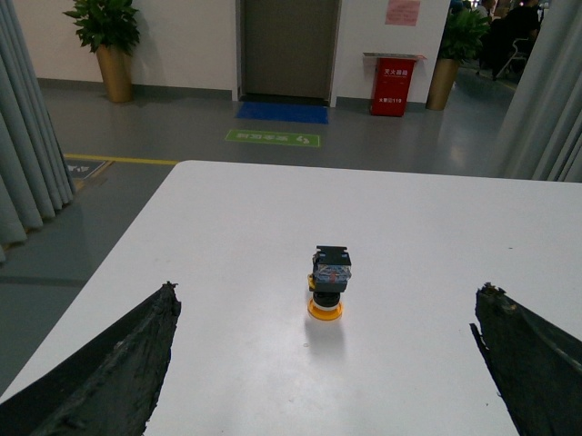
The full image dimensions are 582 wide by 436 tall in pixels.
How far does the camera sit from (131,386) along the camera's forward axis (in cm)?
7.5

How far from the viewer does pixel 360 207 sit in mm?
596

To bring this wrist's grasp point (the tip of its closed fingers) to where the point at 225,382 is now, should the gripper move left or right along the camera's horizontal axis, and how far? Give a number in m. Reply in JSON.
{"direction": "left", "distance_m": 0.063}

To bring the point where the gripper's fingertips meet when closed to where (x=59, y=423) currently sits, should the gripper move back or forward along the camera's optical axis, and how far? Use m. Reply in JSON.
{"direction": "back", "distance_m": 0.046}

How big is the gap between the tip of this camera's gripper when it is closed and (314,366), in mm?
244

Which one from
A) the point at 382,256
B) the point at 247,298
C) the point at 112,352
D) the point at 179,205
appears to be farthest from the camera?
the point at 179,205

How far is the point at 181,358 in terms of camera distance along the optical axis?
32.3 cm

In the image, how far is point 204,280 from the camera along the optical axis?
0.422 metres

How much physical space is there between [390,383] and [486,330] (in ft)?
0.804

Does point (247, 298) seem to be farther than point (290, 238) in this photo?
No

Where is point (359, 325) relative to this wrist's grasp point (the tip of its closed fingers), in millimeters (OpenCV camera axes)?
(61, 82, 266)

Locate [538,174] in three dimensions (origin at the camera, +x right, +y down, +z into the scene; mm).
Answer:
(1037, -205, 1503)

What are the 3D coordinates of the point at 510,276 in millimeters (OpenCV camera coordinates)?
(281, 67, 460)

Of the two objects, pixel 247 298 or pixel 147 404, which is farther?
pixel 247 298

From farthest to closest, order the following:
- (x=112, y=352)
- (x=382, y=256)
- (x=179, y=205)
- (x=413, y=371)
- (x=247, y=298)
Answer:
(x=179, y=205) > (x=382, y=256) > (x=247, y=298) > (x=413, y=371) > (x=112, y=352)

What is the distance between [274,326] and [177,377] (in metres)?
0.101

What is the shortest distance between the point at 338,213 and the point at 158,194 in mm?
298

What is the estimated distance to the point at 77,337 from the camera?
13.41 inches

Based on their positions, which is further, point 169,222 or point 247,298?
point 169,222

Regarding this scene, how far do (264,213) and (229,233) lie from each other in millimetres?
78

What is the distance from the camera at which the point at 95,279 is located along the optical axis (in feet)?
1.360

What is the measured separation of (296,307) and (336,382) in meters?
0.097

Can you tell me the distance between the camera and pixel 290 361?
0.325 m

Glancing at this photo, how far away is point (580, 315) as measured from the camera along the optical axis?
0.403 metres

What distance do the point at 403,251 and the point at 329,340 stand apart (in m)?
0.201

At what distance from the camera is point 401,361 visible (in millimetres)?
332

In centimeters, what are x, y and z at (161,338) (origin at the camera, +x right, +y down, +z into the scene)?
(-3.1, 2.8, 8.8)
